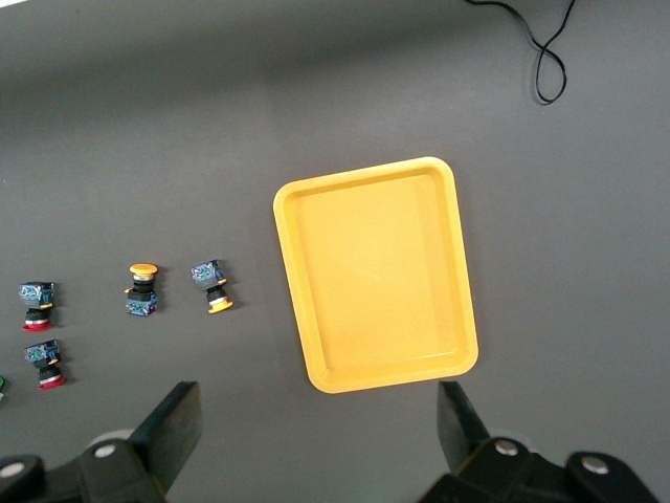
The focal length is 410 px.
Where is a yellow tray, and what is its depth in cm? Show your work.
Location: (376, 272)
Edge pixels: (359, 170), (395, 385)
Size in the image = sqrt((395 - 359)**2 + (385 - 170)**2) = 218 px
Real size ~ 33.6 cm
Distance = focal length * real size / size in the image = 410 * 33.6 / 218 = 63.2 cm
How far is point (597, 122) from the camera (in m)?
0.575
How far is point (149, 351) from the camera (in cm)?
68.3
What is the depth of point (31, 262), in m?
0.672
